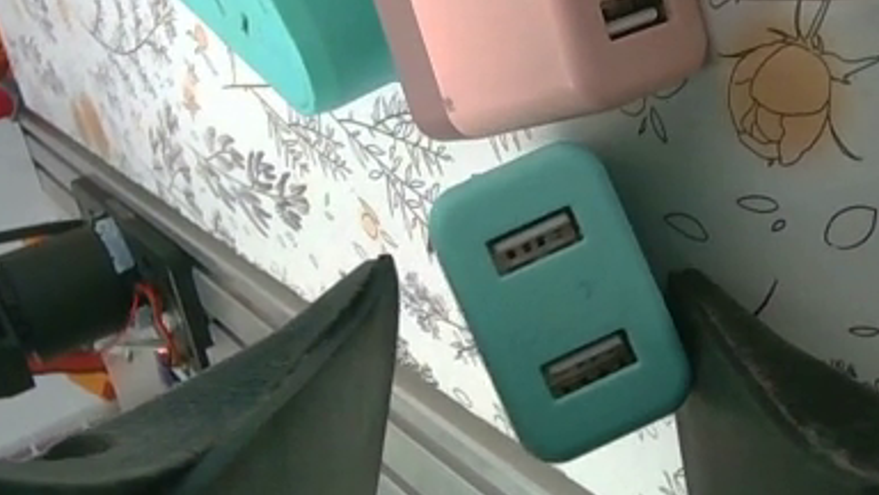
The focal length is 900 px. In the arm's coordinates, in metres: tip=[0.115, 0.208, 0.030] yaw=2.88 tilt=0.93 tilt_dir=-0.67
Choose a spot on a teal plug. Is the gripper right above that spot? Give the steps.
Teal plug: at (561, 303)
Spot straight below the gripper: (622, 241)
Error right in the picture ≈ 0.016 m (as if seen from straight overhead; perspective puts the point's pixel left of the landing spot)
Error up in the picture ≈ 0.010 m (as if seen from straight overhead; perspective puts the point's pixel below the landing spot)
Picture right, in the arm's axes = (cos(yaw), sin(yaw)) = (cos(2.88), sin(2.88)) = (-0.966, 0.259)
Picture up, in the arm's axes = (-sin(yaw), cos(yaw)) = (-0.259, -0.966)
Move = error right × picture right + error up × picture up = 0.016 × (-0.966, 0.259) + 0.010 × (-0.259, -0.966) = (-0.018, -0.006) m
Target = tip + move = (0.115, 0.208) + (-0.018, -0.006) = (0.097, 0.202) m
Distance to move = √((-0.018)² + (-0.006)²) = 0.019 m
Lined up (within 0.02 m)? 0.019 < 0.02, so yes
